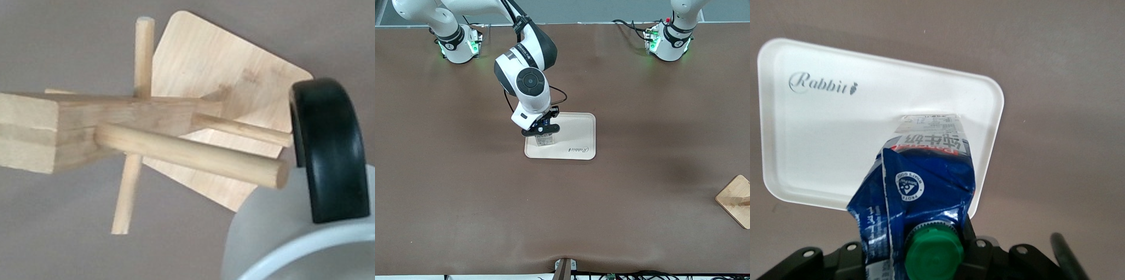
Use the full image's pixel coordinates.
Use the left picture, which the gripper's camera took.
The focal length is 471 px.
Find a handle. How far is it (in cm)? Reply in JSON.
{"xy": [328, 150], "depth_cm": 12.4}
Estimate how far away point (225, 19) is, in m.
0.478
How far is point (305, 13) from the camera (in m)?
0.467
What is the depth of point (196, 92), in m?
0.480
